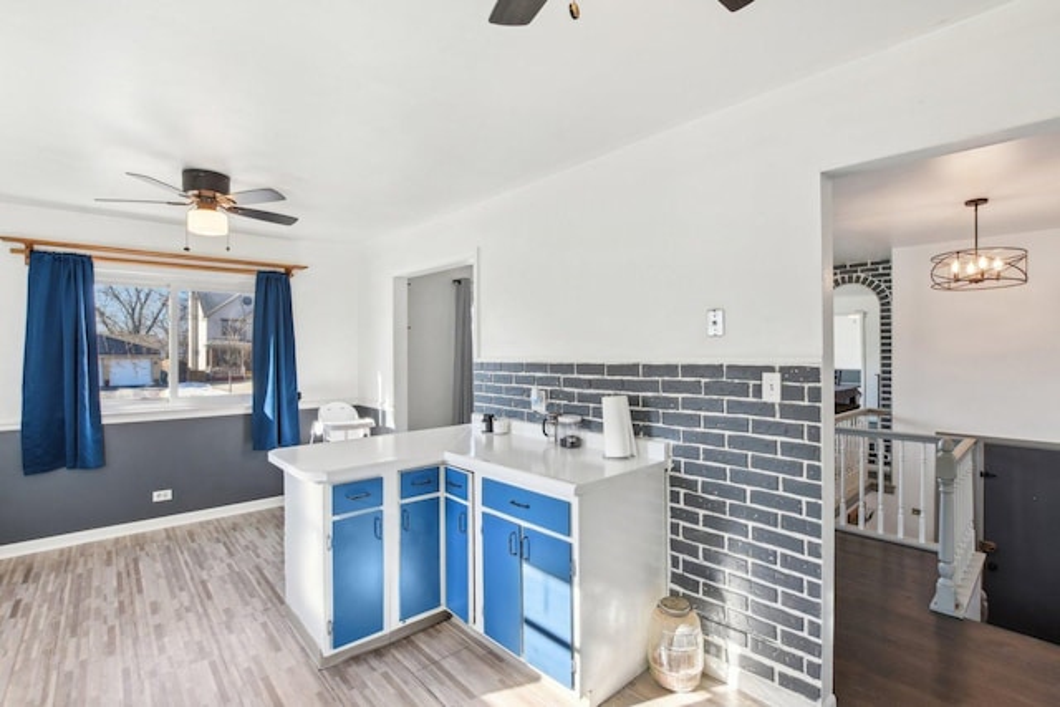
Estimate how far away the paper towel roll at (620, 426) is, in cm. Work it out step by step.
Edge pixels: (616, 394), (620, 459)
Physical size: about 31.9 cm
Size in pixels = sqrt((620 - 616)^2 + (459 - 394)^2) = 65 px
Focal length: about 500 px
Depth = focal length * physical size / size in pixels = 500 * 31.9 / 65 = 245.4 cm
